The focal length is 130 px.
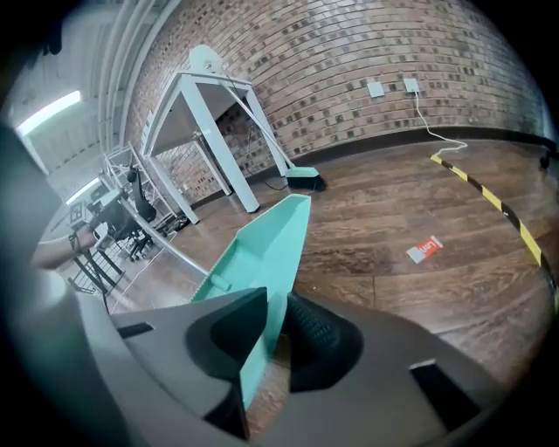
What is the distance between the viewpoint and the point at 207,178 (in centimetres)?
139.5

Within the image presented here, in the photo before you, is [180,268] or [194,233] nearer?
[180,268]

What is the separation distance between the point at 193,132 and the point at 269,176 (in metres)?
0.80

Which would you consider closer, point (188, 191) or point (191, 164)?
point (191, 164)

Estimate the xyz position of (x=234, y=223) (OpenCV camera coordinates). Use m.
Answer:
(-0.220, 0.006, 0.626)

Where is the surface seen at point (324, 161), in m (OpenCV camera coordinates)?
(0.326, -0.440, 0.870)

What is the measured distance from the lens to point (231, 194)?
4.389 ft

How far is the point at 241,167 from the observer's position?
1.16 meters

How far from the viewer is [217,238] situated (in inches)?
22.52

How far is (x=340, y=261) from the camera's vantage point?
0.24 meters

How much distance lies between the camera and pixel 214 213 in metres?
1.00

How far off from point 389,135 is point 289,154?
2.332 ft

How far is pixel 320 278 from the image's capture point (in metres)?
0.23

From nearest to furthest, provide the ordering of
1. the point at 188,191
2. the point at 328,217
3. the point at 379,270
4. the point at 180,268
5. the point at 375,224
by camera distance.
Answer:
the point at 379,270 → the point at 375,224 → the point at 328,217 → the point at 180,268 → the point at 188,191

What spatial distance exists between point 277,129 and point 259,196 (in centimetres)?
53.1

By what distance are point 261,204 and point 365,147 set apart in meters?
0.77

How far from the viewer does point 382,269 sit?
0.609ft
